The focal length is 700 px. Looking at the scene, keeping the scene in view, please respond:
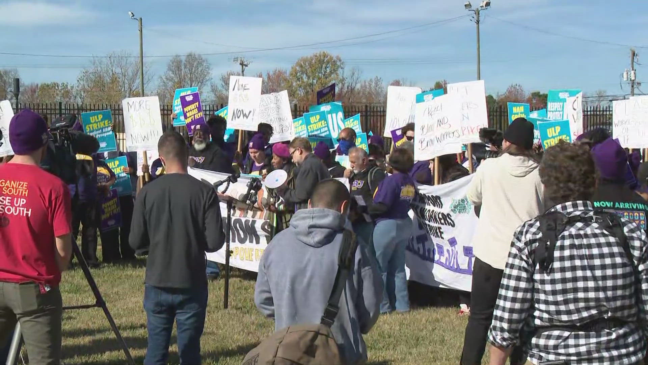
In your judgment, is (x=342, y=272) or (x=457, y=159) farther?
(x=457, y=159)

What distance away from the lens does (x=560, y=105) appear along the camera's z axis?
14.6 meters

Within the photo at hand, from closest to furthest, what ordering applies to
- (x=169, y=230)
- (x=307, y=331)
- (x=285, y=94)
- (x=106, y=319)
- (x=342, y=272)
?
(x=307, y=331) → (x=342, y=272) → (x=169, y=230) → (x=106, y=319) → (x=285, y=94)

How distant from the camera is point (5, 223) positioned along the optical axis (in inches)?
157

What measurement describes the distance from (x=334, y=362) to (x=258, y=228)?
6.78 m

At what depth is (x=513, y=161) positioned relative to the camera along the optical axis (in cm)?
499

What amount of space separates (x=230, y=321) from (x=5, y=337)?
11.8ft

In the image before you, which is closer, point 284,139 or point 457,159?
point 457,159

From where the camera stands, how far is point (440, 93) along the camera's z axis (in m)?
11.8

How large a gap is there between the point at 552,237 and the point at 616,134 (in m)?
12.2

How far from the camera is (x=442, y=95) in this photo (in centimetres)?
905

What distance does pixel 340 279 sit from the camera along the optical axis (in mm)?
3354

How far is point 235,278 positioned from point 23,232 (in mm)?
6253

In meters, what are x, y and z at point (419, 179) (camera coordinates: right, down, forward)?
(1.28, -0.03, 9.38)

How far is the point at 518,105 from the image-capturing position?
15469 mm

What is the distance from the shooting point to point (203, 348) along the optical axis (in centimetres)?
665

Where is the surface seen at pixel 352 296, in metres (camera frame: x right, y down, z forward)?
(0.14, 0.56, 3.43)

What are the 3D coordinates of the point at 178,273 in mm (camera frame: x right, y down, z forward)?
(-968, 608, 4668)

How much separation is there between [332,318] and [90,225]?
835 cm

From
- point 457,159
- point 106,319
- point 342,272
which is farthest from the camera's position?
point 457,159

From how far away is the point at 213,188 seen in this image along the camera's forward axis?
191 inches

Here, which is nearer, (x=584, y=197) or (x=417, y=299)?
(x=584, y=197)

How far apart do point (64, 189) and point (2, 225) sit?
398 mm
